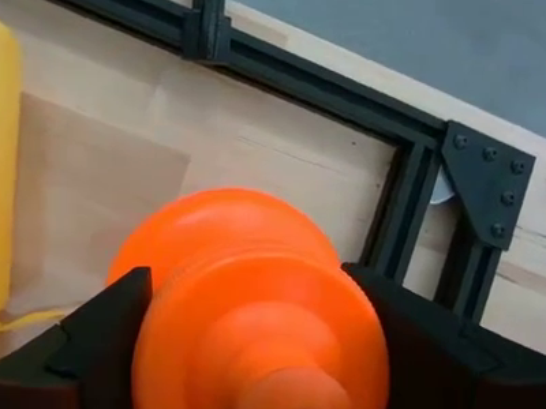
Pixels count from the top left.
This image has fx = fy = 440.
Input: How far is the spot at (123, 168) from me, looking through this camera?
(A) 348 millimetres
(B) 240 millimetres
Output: B
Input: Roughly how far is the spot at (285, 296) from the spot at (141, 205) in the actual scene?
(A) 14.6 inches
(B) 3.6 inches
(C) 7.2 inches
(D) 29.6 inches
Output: C
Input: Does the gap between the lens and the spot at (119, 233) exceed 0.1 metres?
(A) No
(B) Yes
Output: B
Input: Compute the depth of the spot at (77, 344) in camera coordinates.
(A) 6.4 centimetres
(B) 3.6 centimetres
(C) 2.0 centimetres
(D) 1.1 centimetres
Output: A
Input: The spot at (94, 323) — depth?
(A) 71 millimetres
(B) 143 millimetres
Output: A
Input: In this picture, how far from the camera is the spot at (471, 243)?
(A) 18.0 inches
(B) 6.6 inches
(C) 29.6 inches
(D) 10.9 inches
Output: D
